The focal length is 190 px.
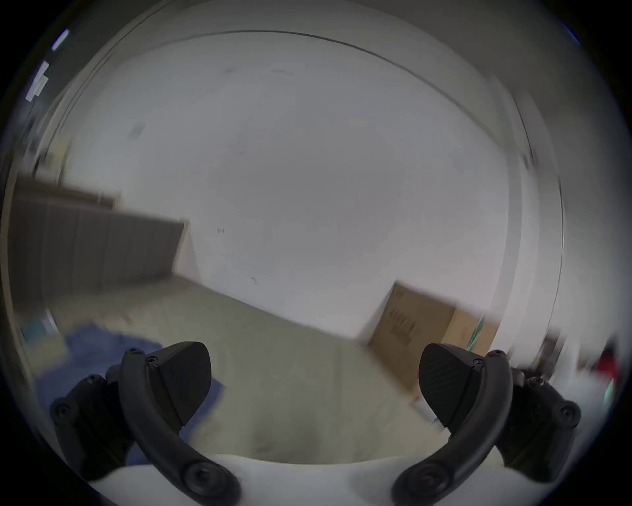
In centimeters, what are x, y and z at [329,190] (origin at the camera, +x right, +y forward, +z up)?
(8.3, 118.4, 41.4)

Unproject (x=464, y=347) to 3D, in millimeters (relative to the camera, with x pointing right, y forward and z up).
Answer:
(748, 672, -475)

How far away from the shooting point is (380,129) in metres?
1.20

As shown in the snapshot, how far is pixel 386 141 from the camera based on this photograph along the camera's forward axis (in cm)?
120.3

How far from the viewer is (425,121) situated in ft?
3.99

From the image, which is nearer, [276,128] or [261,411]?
[261,411]

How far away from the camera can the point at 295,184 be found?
1.16 metres

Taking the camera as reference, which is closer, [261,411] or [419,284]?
[261,411]

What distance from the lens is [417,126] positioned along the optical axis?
3.984ft

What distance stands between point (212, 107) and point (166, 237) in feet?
3.61

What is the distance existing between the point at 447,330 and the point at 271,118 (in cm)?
168.0

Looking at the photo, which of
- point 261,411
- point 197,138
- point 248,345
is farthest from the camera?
point 197,138

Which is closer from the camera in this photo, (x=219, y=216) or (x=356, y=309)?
(x=219, y=216)

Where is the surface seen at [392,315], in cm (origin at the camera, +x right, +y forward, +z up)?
(51.1, 114.7, -41.5)

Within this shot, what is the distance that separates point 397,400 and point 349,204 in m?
1.15

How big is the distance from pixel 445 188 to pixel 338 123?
101.0 centimetres

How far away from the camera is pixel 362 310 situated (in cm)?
124.3

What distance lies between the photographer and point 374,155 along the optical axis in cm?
120.1

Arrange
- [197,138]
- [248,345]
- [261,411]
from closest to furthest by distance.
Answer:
[261,411] → [248,345] → [197,138]

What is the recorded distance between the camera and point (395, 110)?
1196 mm

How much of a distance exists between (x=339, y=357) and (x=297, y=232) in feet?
2.55

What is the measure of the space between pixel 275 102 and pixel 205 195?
878 millimetres

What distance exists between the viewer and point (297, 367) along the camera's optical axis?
0.67 meters
